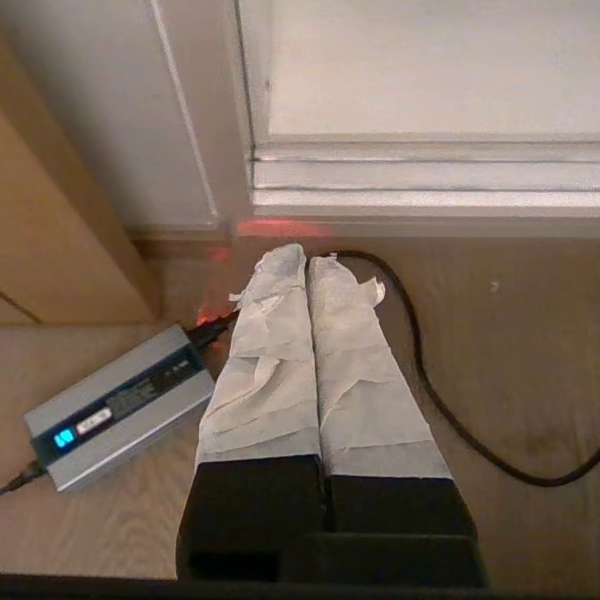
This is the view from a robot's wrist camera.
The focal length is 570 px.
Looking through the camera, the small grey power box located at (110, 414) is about 67.1 centimeters away.
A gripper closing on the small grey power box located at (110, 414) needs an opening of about 10.6 centimeters.
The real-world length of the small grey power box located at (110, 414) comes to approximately 21.9 centimeters.
